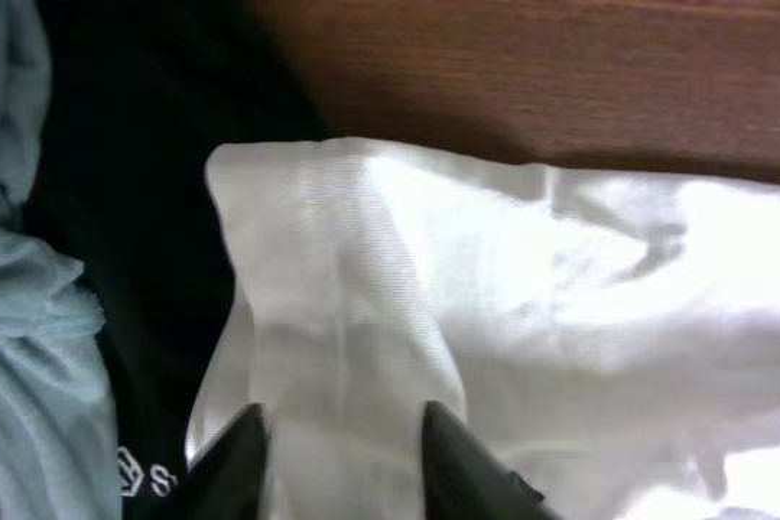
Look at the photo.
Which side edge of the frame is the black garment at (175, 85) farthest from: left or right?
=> right
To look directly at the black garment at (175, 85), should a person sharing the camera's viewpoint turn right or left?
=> left
